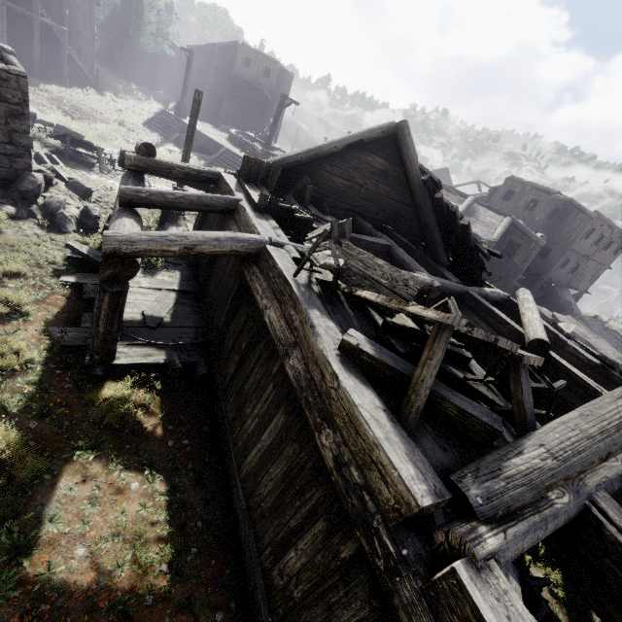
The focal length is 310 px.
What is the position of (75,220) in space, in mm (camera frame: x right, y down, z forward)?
(-7347, -2833, 9695)

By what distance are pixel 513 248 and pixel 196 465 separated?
3119cm

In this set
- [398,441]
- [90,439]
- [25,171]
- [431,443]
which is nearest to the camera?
[398,441]

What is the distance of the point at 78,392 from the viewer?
211 inches

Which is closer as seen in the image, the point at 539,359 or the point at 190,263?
the point at 539,359

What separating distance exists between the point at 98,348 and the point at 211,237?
9.55 ft

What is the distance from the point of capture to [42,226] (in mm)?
8789

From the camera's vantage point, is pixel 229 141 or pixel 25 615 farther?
pixel 229 141

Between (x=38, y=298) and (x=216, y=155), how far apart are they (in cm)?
1982

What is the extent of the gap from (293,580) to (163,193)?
22.5ft

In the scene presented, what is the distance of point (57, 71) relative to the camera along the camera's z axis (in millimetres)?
26656

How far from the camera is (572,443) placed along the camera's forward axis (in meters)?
2.70

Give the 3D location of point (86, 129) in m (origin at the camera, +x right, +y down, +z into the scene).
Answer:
(-12.76, -10.28, 17.64)

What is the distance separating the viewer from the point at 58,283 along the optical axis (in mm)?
7066

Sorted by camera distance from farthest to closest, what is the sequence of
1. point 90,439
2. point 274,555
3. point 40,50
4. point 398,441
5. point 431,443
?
point 40,50, point 90,439, point 274,555, point 431,443, point 398,441

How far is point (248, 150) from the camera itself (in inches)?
1024

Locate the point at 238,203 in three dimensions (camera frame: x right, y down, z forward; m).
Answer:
(-1.66, -2.45, 7.11)

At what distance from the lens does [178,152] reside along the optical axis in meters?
22.8

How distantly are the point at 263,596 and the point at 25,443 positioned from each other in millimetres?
3823

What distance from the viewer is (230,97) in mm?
38062

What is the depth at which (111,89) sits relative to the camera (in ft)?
99.8

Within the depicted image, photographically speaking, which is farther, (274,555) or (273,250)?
(273,250)

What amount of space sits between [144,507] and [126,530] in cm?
33
